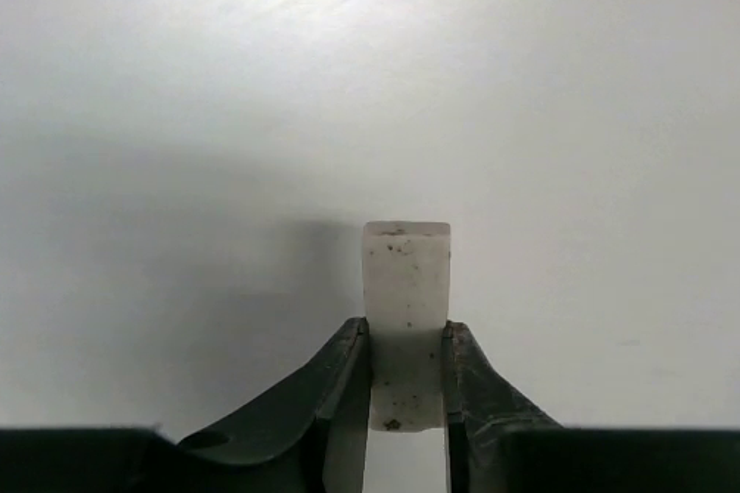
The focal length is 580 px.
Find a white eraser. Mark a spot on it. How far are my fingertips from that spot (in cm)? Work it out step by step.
Where the fingertips would meet: pixel (407, 334), depth ≈ 14.9 cm
White eraser: pixel (406, 265), depth ≈ 13.2 cm
Ahead = object depth - fingertip depth = 13.2 - 14.9 = -1.7 cm
Right of the fingertips ≈ 0.0 cm
Down from the fingertips ≈ -1.8 cm
Distance = √(ahead² + right² + down²) = √((-1.7)² + 0.0² + (-1.8)²) = 2.5 cm
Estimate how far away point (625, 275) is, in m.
0.225
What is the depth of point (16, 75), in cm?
15.3
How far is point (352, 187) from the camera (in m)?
0.186
